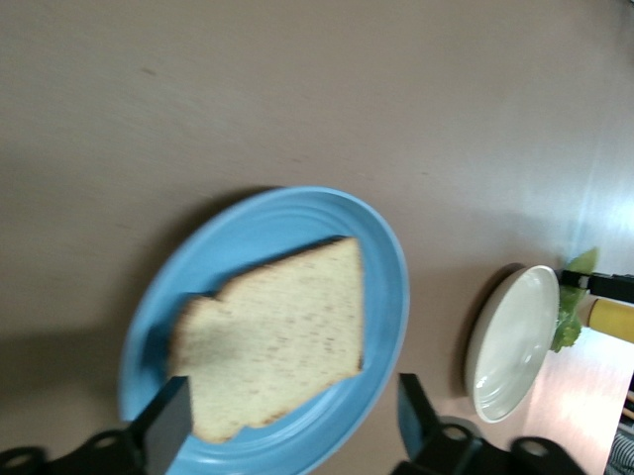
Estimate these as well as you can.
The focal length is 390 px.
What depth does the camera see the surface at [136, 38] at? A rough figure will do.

approximately 17 centimetres

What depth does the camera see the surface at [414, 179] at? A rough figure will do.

approximately 31 centimetres

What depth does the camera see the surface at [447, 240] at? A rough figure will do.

approximately 36 centimetres

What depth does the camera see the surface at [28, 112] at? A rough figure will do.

approximately 16 centimetres

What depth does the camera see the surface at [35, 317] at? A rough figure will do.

approximately 17 centimetres

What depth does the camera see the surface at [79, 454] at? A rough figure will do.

approximately 11 centimetres

